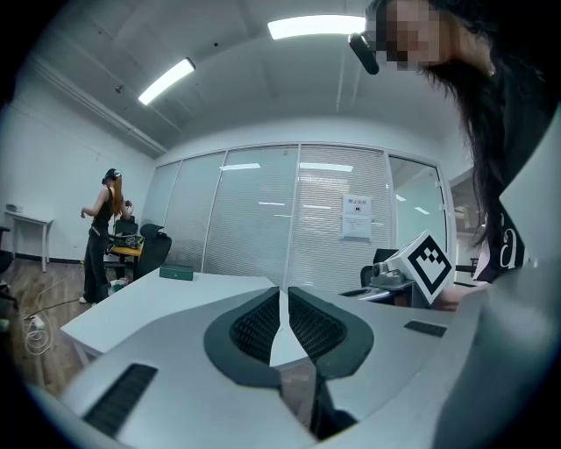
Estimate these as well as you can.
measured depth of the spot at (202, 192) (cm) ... 171
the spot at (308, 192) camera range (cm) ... 140
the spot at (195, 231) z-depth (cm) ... 162
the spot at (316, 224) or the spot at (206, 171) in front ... spot at (316, 224)
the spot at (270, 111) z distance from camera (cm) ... 175
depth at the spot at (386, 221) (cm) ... 119
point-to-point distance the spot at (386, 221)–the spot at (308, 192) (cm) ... 89
